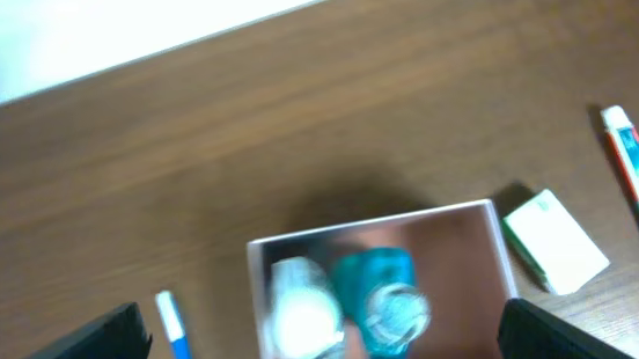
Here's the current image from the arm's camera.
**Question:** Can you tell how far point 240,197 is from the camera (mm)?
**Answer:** 402

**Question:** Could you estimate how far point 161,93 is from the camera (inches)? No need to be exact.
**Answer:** 17

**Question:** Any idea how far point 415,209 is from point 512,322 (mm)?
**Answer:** 304

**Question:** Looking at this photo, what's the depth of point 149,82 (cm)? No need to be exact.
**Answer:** 44

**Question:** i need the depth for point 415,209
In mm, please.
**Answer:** 388

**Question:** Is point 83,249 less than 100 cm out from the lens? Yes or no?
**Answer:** yes

